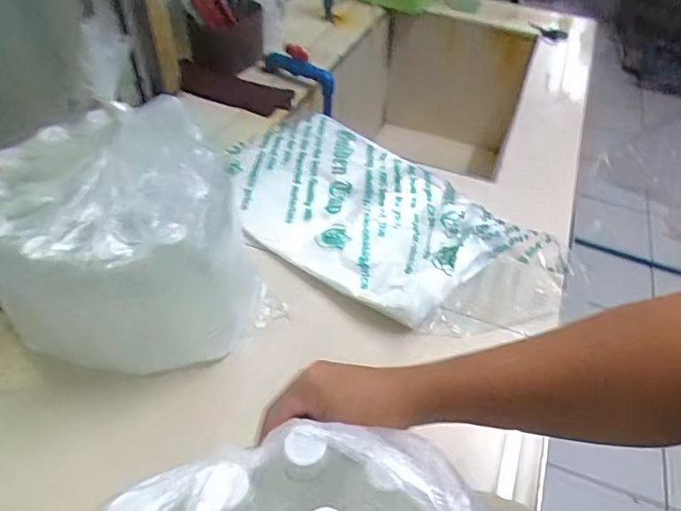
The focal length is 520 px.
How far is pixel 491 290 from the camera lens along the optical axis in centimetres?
66.2

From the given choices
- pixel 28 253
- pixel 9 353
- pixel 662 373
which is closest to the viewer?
pixel 662 373

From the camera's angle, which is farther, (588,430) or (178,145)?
(178,145)

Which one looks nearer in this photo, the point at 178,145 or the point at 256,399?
the point at 178,145

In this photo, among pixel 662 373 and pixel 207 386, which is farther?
pixel 207 386

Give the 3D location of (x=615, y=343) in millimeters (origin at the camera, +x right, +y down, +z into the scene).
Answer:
(195, 63, 361)

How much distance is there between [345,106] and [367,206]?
2.426 feet

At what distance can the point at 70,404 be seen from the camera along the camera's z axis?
0.599m

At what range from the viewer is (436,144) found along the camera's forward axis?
1.504m

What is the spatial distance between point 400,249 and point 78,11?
569mm

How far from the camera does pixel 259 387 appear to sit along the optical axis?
0.612 metres

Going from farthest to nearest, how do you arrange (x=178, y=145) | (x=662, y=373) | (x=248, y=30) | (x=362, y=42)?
(x=362, y=42) → (x=248, y=30) → (x=178, y=145) → (x=662, y=373)

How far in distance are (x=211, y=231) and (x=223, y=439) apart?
0.268 meters

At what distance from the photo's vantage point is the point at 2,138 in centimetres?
74.3

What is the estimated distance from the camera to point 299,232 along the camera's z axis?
2.303 ft

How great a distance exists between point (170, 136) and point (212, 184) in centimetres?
5.9

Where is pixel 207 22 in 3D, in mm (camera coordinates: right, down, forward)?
(-235, -413, 927)

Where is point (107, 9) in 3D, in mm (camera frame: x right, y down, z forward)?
(-347, -367, 784)

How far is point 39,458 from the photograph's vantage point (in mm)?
580

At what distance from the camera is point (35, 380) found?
586 mm

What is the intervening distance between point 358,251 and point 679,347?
395mm

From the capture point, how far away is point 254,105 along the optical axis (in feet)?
3.114

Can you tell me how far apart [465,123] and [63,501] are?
1.252 m
